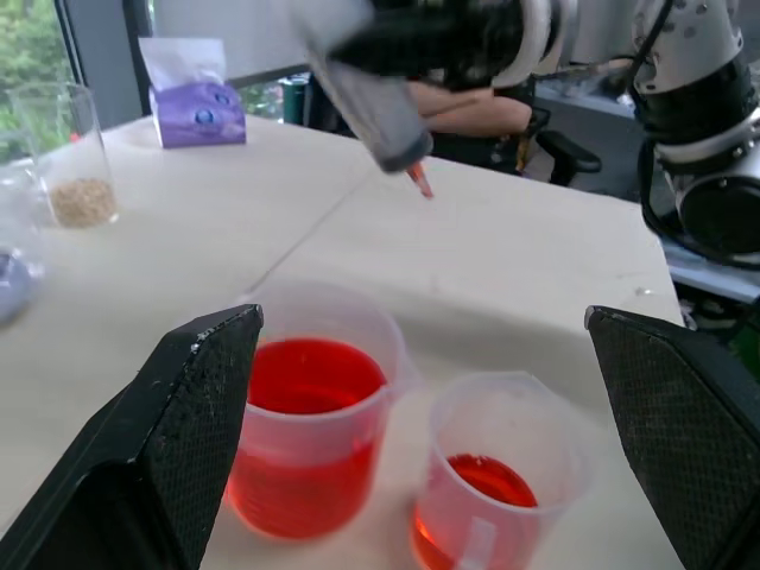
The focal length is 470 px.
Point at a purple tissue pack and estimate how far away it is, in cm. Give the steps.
Location: (198, 113)
Edges: (154, 117), (242, 111)
Size in the image = sqrt((242 - 154)^2 + (117 - 111)^2) = 88 px
Physical size: about 11.5 cm
Depth = focal length * physical size / size in the image = 470 * 11.5 / 88 = 61.4 cm
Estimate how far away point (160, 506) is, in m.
0.059
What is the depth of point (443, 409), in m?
0.245
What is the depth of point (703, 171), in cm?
29.1
